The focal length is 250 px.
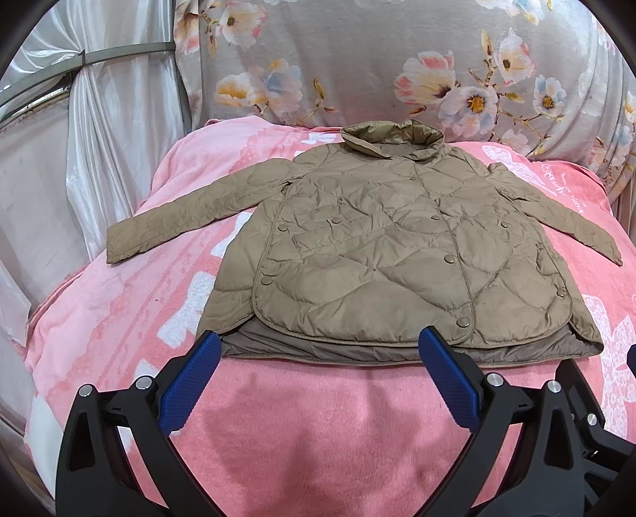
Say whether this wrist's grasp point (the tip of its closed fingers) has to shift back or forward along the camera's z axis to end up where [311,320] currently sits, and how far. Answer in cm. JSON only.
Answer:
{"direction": "forward", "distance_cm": 7.9}

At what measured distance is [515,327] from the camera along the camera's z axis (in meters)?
0.17

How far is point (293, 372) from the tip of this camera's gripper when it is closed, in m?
0.11

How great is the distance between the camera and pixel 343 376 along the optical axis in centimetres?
20.3

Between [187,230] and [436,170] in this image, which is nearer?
[187,230]

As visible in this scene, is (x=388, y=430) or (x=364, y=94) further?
(x=364, y=94)

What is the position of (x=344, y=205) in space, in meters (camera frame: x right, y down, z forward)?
(0.041, -0.082, 0.373)

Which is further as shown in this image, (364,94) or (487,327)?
(364,94)

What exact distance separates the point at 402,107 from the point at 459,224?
0.47 meters

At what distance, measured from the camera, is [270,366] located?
0.21m

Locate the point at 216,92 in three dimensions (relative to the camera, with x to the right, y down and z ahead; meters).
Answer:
(-0.325, -0.533, 0.605)

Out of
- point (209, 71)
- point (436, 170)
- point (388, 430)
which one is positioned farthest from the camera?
point (209, 71)

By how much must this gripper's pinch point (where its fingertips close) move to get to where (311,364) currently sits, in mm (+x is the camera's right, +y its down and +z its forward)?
(-6, 65, 84)

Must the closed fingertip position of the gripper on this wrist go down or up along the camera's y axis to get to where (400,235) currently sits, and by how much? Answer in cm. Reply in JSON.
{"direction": "up", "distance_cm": 6.3}

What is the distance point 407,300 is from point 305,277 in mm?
103

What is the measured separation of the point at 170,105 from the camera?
53.3cm

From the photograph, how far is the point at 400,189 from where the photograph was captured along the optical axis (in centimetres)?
38.9

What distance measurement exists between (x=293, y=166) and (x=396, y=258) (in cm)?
34.0

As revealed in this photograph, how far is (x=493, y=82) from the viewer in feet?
1.41

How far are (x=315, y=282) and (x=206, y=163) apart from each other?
0.50m

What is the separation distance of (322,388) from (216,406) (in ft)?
0.34

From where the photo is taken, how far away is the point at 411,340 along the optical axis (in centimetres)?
18.6

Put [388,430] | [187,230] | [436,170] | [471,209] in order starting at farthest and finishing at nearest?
[436,170] → [187,230] → [471,209] → [388,430]

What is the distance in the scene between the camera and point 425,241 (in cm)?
27.7

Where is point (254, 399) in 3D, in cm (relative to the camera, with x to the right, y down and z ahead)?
(-5.8, 12.9, 19.2)

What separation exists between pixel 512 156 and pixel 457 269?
2.184 feet

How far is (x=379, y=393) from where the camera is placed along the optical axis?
188 mm
